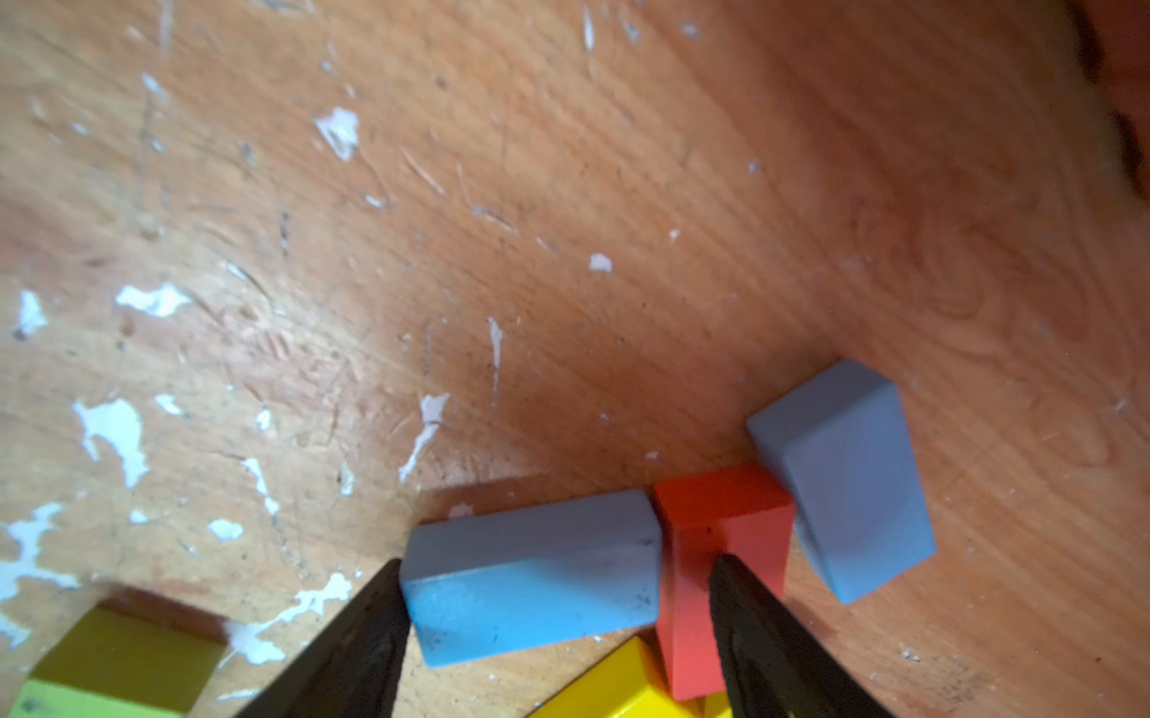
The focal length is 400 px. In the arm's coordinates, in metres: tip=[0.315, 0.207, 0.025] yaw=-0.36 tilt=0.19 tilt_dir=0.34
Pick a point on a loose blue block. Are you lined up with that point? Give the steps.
Loose blue block: at (529, 578)
Going straight down, the gripper lands at: (565, 580)
Gap right in the image ≈ -0.010 m
Gap up in the image ≈ 0.006 m
Image right, in the arm's axes = (cos(yaw), sin(yaw)) = (cos(-0.36), sin(-0.36)) = (0.936, -0.352)
Image up, in the arm's axes = (-sin(yaw), cos(yaw)) = (0.352, 0.936)
Move = gap right × image right + gap up × image up = -0.010 × (0.936, -0.352) + 0.006 × (0.352, 0.936) = (-0.007, 0.009) m
New position = tip + move = (0.315, 0.207) + (-0.007, 0.009) = (0.308, 0.216) m
Distance to move = √((-0.007)² + 0.009²) = 0.011 m
Lined up (within 0.02 m)? 0.011 < 0.02, so yes
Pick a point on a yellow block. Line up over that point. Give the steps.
Yellow block: at (623, 684)
Going straight down, the gripper lands at: (565, 580)
Gap right in the image ≈ 0.017 m
Gap up in the image ≈ -0.043 m
Image right, in the arm's axes = (cos(yaw), sin(yaw)) = (cos(-0.36), sin(-0.36)) = (0.936, -0.352)
Image up, in the arm's axes = (-sin(yaw), cos(yaw)) = (0.352, 0.936)
Move = gap right × image right + gap up × image up = 0.017 × (0.936, -0.352) + (-0.043) × (0.352, 0.936) = (0.001, -0.046) m
New position = tip + move = (0.315, 0.207) + (0.001, -0.046) = (0.316, 0.161) m
Distance to move = √(0.001² + (-0.046)²) = 0.046 m
Lined up to begin with (within 0.02 m)? 0.046 ≥ 0.02, so no
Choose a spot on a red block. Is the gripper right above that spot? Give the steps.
Red block: at (720, 511)
Going straight down, the gripper lands at: (565, 580)
Gap right in the image ≈ 0.035 m
Gap up in the image ≈ 0.017 m
Image right, in the arm's axes = (cos(yaw), sin(yaw)) = (cos(-0.36), sin(-0.36)) = (0.936, -0.352)
Image up, in the arm's axes = (-sin(yaw), cos(yaw)) = (0.352, 0.936)
Move = gap right × image right + gap up × image up = 0.035 × (0.936, -0.352) + 0.017 × (0.352, 0.936) = (0.039, 0.004) m
New position = tip + move = (0.315, 0.207) + (0.039, 0.004) = (0.354, 0.211) m
Distance to move = √(0.039² + 0.004²) = 0.039 m
Lined up (within 0.02 m)? 0.039 ≥ 0.02, so no
